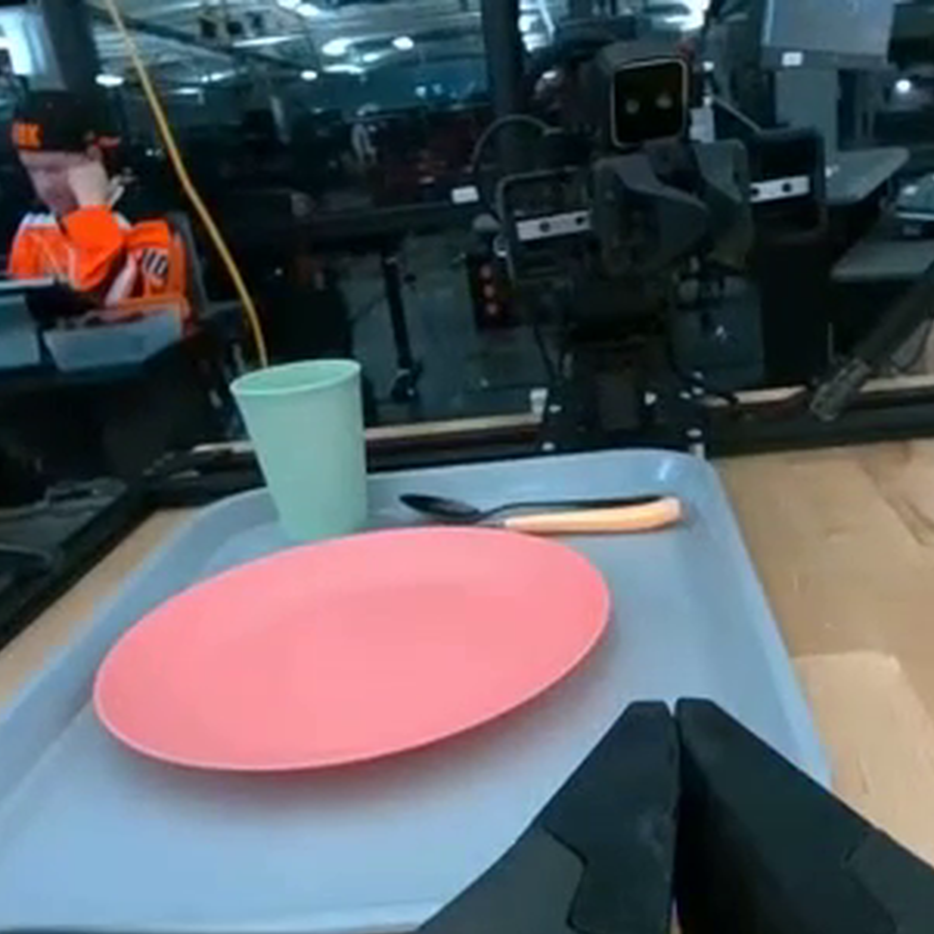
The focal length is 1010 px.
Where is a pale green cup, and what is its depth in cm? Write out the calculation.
Position in the image: (299, 398)
Edge pixels: (258, 457), (360, 443)
Size in the image = √((360 - 258)² + (457 - 443)²) = 103 px
Real size ≈ 6.4 cm
Depth = focal length · real size / size in the image = 1010 · 6.4 / 103 = 62.8 cm
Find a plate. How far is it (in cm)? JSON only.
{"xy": [367, 640], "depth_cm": 51.5}
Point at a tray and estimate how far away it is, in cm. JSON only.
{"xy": [63, 836], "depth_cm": 39.4}
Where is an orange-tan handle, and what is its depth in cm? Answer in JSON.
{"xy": [603, 522], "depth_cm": 62.1}
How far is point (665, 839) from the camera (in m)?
0.073
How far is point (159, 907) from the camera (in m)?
0.351
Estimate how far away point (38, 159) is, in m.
1.946
